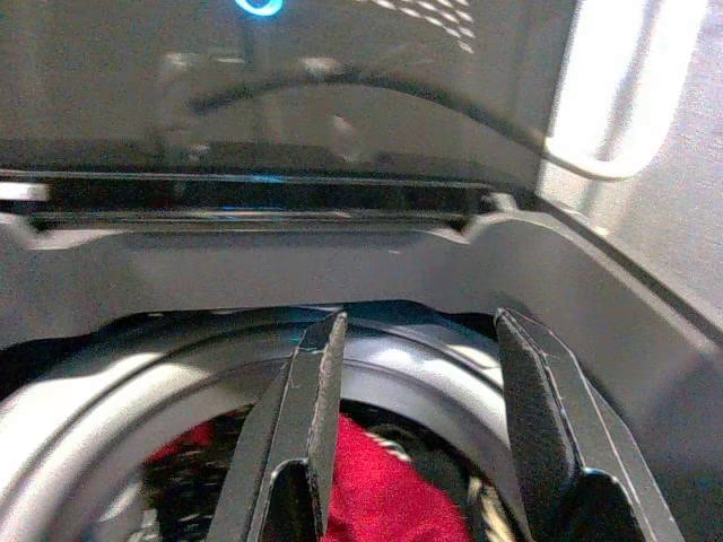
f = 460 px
Q: is point x=546, y=244 nearer to camera compared to point x=658, y=359
A: no
Q: Do you think point x=358, y=244 or point x=38, y=250 is closer to the camera? Use a full sentence.
A: Between point x=358, y=244 and point x=38, y=250, the one closer to the camera is point x=38, y=250.
Q: Estimate the distance between the camera and point x=363, y=506. Use a full sentence.
A: The estimated depth of point x=363, y=506 from the camera is 31.4 cm.
Q: What's the distance to point x=234, y=110 from the camera position? Tell me briefly.
A: Point x=234, y=110 lies at roughly 29.2 cm from the camera.
Q: Distance of point x=184, y=143 relative to point x=546, y=244? Tell me briefly.
A: The distance separating point x=546, y=244 and point x=184, y=143 is roughly 25.1 cm.
Q: Give the depth of point x=184, y=143 relative to the camera. Use a full sentence.
A: As far as I can tell, point x=184, y=143 is 29.5 cm from the camera.
